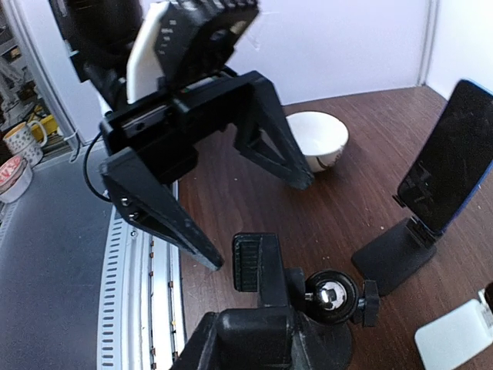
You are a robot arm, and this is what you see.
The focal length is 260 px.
In photo terms, if a rope tied to the cracked phone is pulled leftwards, does the cracked phone move away from the centre or toward the centre?

toward the centre

With respect to the cracked phone, does a leftward slide of the gripper in the camera image move it away from it or toward it?

away from it

